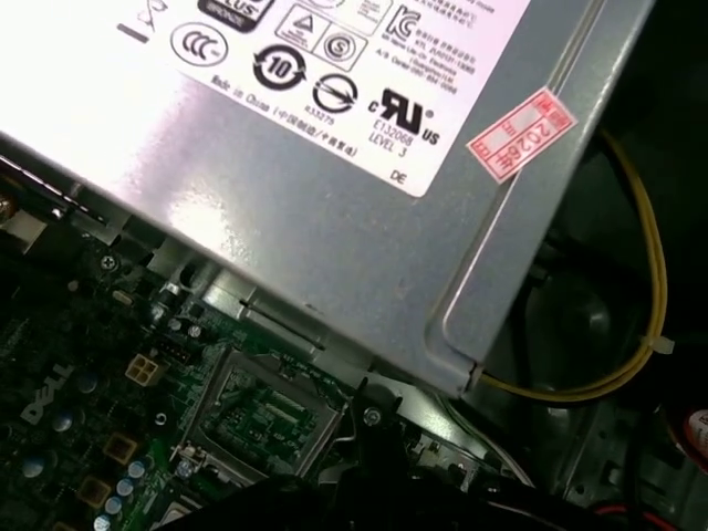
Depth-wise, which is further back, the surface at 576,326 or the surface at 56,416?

The surface at 576,326.

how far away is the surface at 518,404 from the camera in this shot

20.2 centimetres.

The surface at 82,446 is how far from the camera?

17.7 centimetres.

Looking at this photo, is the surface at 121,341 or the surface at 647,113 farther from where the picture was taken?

The surface at 121,341.

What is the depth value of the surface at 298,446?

18.3 centimetres.

